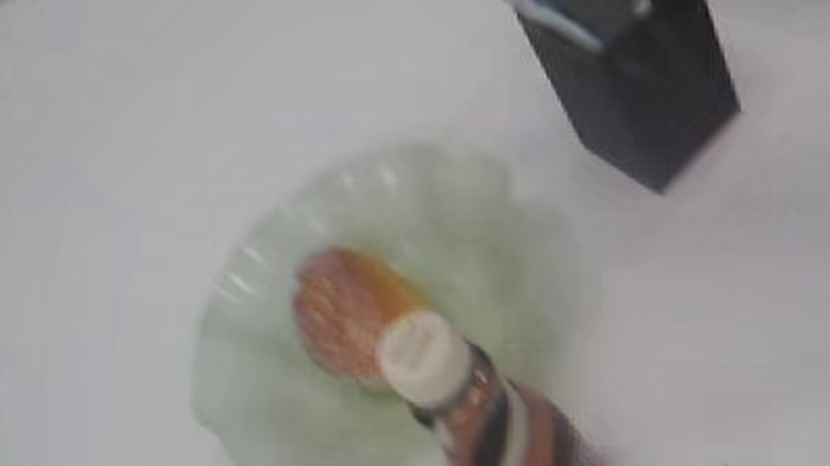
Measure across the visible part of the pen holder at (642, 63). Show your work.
Actual size ≈ 9.5 cm
Opposite edges: (558, 98), (710, 22)
Size in pixels = √((710 - 558)² + (98 - 22)²) = 170 px
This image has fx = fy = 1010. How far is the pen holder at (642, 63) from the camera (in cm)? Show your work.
Depth = focal length × actual size / size in pixels = 1010 × 9.5 / 170 = 56.4 cm
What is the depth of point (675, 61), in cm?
53.9
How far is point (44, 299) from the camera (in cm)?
76.3
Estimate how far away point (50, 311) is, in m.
0.75
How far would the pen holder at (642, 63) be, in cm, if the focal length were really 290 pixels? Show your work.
Depth = focal length × actual size / size in pixels = 290 × 9.5 / 170 = 16.2 cm
